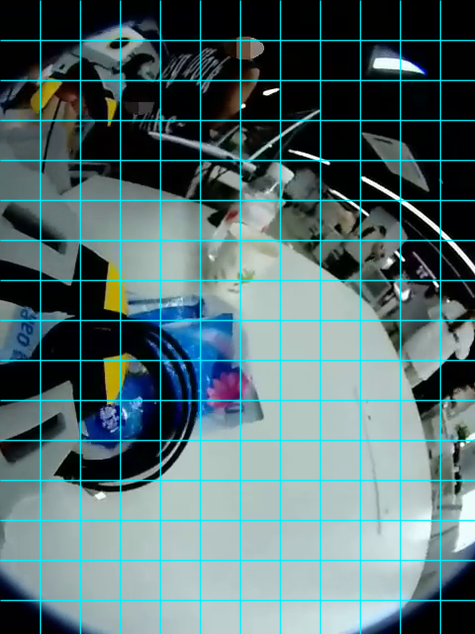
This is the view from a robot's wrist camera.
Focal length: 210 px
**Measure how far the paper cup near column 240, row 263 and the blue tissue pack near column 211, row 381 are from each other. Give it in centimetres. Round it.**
14

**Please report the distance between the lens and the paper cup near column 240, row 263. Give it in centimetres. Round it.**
23

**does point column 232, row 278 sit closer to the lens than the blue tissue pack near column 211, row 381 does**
Nope.

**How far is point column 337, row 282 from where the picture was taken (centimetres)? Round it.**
71

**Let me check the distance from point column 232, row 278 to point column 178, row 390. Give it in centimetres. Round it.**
15

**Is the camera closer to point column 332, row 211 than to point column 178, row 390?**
Nope.

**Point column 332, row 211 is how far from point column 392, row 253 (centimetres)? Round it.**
166

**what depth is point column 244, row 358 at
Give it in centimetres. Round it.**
17

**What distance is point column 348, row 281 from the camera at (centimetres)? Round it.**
241

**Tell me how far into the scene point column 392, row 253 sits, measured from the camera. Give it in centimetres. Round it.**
330

